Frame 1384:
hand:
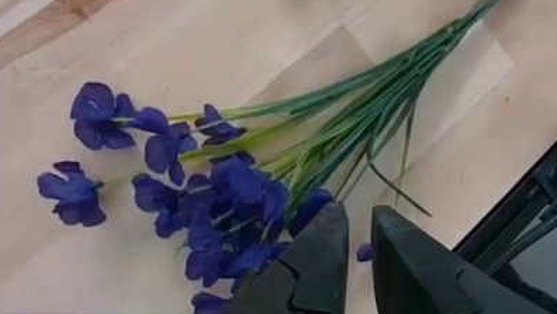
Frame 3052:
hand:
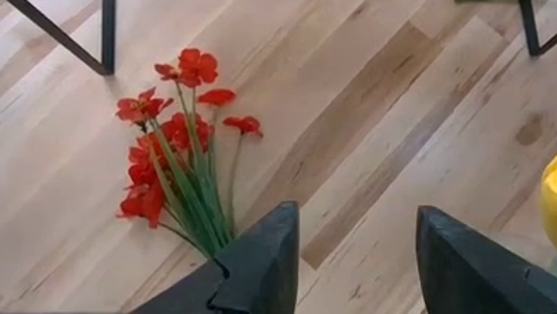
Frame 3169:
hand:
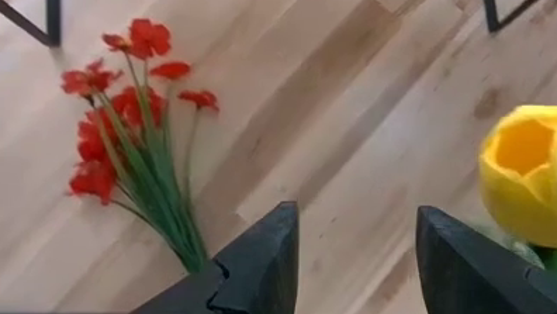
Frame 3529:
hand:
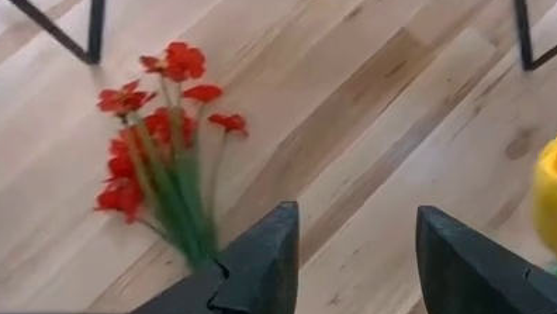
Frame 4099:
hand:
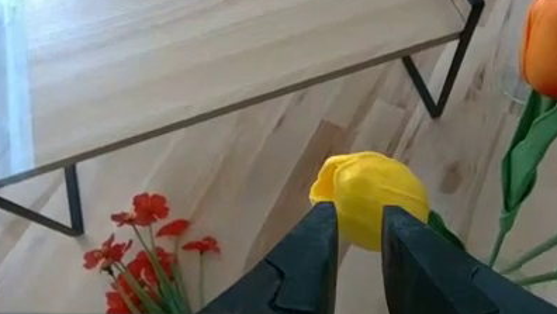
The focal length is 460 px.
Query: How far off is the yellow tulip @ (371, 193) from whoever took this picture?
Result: Around 0.153 m.
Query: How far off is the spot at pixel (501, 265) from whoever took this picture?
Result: Its depth is about 0.414 m.
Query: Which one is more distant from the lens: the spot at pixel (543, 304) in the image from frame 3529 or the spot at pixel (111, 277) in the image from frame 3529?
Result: Farther: the spot at pixel (111, 277) in the image from frame 3529
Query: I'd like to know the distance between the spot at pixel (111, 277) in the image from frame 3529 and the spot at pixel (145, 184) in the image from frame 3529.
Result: approx 0.081 m
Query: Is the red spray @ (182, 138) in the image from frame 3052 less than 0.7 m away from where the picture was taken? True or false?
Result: True.
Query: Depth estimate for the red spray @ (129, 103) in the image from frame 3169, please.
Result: Roughly 0.366 m.
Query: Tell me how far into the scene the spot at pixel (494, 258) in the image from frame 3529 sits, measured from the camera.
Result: The spot at pixel (494, 258) in the image from frame 3529 sits about 0.074 m away.
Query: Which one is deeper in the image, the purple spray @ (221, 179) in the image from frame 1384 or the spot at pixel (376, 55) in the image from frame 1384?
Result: Looks like the spot at pixel (376, 55) in the image from frame 1384.
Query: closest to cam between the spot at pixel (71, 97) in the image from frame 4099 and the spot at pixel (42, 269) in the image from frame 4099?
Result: Going with the spot at pixel (71, 97) in the image from frame 4099.
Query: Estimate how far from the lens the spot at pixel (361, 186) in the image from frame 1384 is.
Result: About 0.238 m from the camera.
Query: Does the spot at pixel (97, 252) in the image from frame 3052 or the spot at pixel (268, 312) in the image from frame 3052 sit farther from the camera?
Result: I'd go with the spot at pixel (97, 252) in the image from frame 3052.
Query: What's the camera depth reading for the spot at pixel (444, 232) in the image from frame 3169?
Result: Roughly 0.086 m.
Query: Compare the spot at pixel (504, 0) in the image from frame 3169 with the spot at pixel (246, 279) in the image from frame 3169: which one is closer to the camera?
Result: The spot at pixel (246, 279) in the image from frame 3169 is closer.
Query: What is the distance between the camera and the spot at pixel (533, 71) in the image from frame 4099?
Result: The spot at pixel (533, 71) in the image from frame 4099 sits about 0.181 m away.
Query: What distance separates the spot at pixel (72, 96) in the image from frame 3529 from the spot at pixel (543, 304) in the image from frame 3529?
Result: roughly 0.419 m
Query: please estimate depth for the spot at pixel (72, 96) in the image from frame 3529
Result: Around 0.412 m.
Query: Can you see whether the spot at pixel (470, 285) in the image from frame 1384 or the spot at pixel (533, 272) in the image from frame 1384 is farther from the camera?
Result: I'd go with the spot at pixel (533, 272) in the image from frame 1384.
